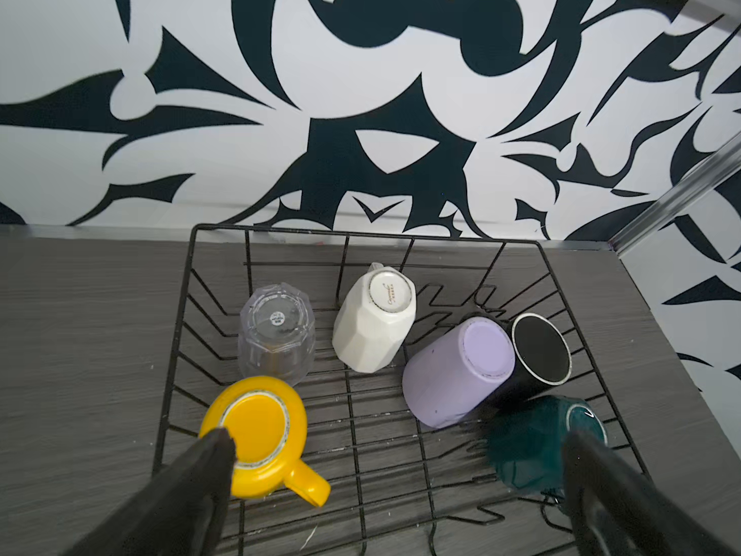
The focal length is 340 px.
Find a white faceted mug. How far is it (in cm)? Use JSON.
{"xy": [373, 324], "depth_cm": 32.7}
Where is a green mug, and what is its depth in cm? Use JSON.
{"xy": [525, 440], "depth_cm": 34.7}
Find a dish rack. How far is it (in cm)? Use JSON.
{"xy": [420, 510], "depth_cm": 36.9}
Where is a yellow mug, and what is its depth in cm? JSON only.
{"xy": [257, 409], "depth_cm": 26.0}
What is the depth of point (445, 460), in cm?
40.5
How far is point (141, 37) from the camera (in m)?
0.294
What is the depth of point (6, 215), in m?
0.388
